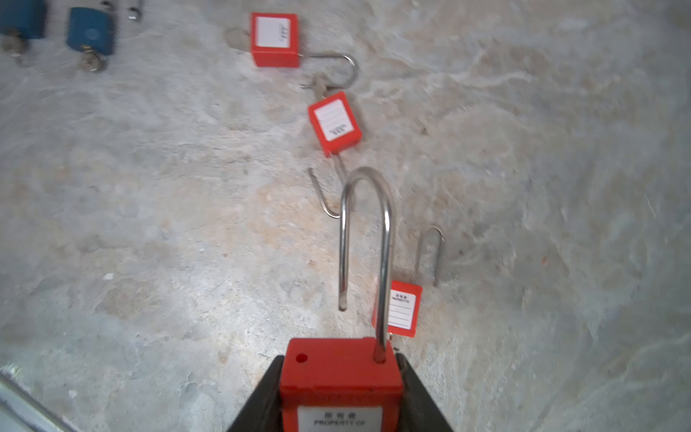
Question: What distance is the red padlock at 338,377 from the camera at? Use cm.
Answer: The depth is 7.3 cm.

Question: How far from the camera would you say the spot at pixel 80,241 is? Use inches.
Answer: Roughly 9.6 in from the viewpoint.

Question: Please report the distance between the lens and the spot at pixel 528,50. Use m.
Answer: Approximately 0.260 m.

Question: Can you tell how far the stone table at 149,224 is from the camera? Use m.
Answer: It's about 0.246 m away.

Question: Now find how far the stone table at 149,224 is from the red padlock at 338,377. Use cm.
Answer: Best guess: 26.1 cm.

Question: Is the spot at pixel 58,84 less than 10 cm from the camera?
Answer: No

